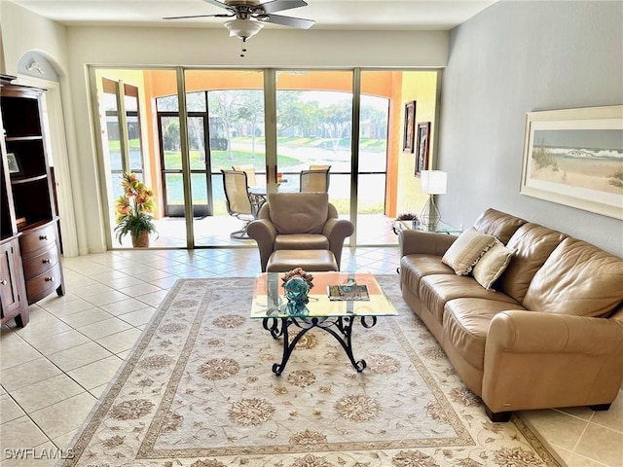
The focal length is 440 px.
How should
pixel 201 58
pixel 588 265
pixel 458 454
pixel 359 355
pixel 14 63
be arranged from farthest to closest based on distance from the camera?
1. pixel 201 58
2. pixel 14 63
3. pixel 359 355
4. pixel 588 265
5. pixel 458 454

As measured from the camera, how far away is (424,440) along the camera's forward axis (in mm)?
2279

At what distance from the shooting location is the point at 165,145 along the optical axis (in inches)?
239

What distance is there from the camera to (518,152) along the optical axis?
391 centimetres

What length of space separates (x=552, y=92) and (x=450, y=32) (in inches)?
97.7

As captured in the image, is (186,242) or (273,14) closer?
(273,14)

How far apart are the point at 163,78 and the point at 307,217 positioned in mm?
2876

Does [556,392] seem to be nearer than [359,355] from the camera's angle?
Yes

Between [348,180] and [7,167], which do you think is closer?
[7,167]

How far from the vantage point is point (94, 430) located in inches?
92.0

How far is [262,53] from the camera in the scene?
546 centimetres

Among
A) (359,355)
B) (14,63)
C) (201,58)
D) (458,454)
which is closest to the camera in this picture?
(458,454)

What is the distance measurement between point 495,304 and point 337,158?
3.59m

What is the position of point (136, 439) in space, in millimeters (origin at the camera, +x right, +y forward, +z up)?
(-894, 2275, -1053)

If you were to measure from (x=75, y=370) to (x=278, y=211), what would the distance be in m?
2.51

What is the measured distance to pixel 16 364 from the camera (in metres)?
3.01

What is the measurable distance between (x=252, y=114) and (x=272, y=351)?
360 centimetres

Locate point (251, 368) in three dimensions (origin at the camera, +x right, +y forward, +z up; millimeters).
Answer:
(-398, 2957, -896)

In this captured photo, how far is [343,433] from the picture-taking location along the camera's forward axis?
232 cm

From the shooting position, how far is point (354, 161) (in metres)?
5.95

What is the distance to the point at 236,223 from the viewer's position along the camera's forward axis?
6.55 metres

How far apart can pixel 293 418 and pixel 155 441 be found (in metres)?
0.72

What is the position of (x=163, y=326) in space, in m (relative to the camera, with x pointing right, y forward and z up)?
(-1.20, 3.59, -0.75)
